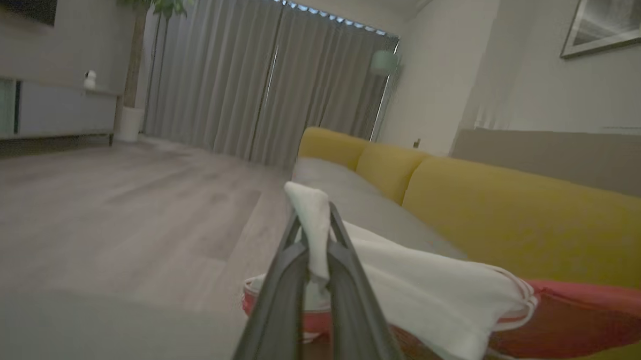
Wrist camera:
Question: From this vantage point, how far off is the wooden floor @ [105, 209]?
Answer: 1194mm

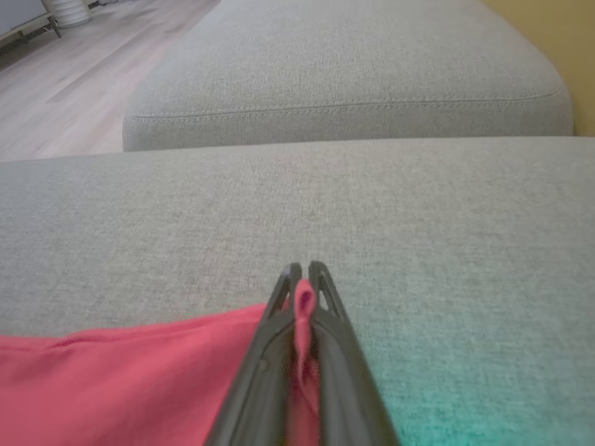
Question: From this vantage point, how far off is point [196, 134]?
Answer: 356mm

